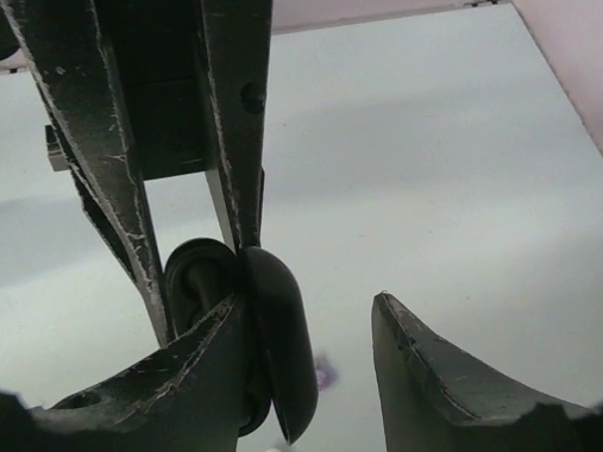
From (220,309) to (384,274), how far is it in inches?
15.11

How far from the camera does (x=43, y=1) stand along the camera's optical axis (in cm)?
12.8

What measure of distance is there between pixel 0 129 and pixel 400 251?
45.9 cm

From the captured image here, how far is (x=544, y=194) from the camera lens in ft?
1.78

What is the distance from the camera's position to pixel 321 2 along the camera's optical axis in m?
0.70

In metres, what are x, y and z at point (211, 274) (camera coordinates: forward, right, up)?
(0.153, -0.027, -0.014)

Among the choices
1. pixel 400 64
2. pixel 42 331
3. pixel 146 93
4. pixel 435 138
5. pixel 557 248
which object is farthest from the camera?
pixel 400 64

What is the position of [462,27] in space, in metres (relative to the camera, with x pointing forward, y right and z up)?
(0.667, 0.209, 0.257)

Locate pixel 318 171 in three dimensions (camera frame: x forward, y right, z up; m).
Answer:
(0.551, 0.018, 0.057)

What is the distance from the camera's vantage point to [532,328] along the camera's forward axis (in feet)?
1.54

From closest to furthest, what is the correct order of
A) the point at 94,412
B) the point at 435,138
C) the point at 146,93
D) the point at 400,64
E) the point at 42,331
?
1. the point at 94,412
2. the point at 146,93
3. the point at 42,331
4. the point at 435,138
5. the point at 400,64

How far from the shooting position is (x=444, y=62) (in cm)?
63.5

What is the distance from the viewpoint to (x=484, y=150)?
56.9 centimetres

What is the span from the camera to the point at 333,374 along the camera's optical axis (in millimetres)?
447

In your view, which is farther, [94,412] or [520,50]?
[520,50]

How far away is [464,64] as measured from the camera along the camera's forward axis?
2.078 feet

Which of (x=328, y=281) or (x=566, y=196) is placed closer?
(x=328, y=281)

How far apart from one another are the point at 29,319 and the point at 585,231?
553mm

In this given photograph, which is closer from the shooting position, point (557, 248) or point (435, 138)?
point (557, 248)

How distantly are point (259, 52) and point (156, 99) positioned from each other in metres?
0.05

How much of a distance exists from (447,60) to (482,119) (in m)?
0.10

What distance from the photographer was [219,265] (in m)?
0.15

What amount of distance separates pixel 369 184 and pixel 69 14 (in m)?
0.43
